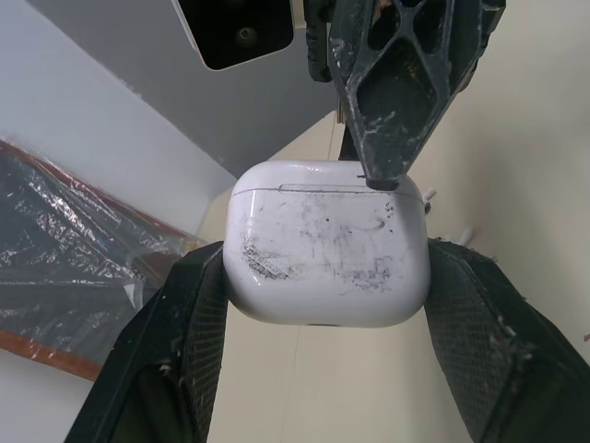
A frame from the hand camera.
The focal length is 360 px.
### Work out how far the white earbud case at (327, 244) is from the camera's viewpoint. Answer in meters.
around 0.084 m

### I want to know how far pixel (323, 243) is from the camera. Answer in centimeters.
around 8.5 cm

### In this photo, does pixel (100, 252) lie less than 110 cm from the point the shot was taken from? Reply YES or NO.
YES

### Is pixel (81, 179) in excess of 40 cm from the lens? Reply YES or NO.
YES

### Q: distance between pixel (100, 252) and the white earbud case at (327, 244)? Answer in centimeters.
around 52.5 cm

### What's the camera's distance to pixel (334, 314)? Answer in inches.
around 3.3 in

